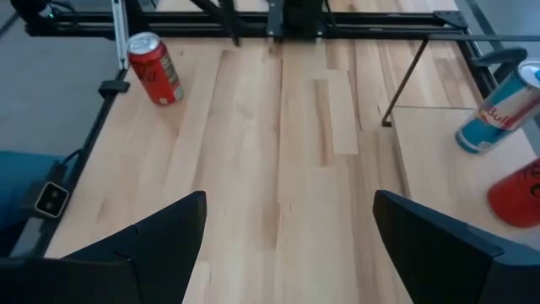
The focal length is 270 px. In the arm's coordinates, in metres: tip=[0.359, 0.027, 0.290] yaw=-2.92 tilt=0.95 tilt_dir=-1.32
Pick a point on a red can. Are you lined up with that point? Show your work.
Red can: pixel (515, 193)
Where the gripper would land, going straight down: (283, 294)
Offset right in the picture ≈ 0.276 m
Offset up in the picture ≈ 0.095 m
Picture right, in the arm's axes = (cos(yaw), sin(yaw)) = (cos(-2.92), sin(-2.92)) = (-0.976, -0.220)
Picture up, in the arm's axes = (-sin(yaw), cos(yaw)) = (0.220, -0.976)
Move = offset right * picture right + offset up * picture up = 0.276 * (-0.976, -0.220) + 0.095 * (0.220, -0.976) = (-0.248, -0.153) m
Goal = tip + move = (0.359, 0.027) + (-0.248, -0.153) = (0.111, -0.126) m
Distance to move = sqrt((-0.248)^2 + (-0.153)^2) = 0.291 m
Lined up (within 0.02 m)? 0.291 >= 0.02, so no
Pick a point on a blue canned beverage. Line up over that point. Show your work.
Blue canned beverage: pixel (510, 105)
Where the gripper would land, going straight down: (283, 294)
Offset right in the picture ≈ 0.278 m
Offset up in the picture ≈ 0.187 m
Picture right, in the arm's axes = (cos(yaw), sin(yaw)) = (cos(-2.92), sin(-2.92)) = (-0.976, -0.220)
Picture up, in the arm's axes = (-sin(yaw), cos(yaw)) = (0.220, -0.976)
Move = offset right * picture right + offset up * picture up = 0.278 * (-0.976, -0.220) + 0.187 * (0.220, -0.976) = (-0.230, -0.244) m
Goal = tip + move = (0.359, 0.027) + (-0.230, -0.244) = (0.129, -0.217) m
Distance to move = sqrt((-0.230)^2 + (-0.244)^2) = 0.335 m
Already lined up (within 0.02 m)? 0.335 >= 0.02, so no
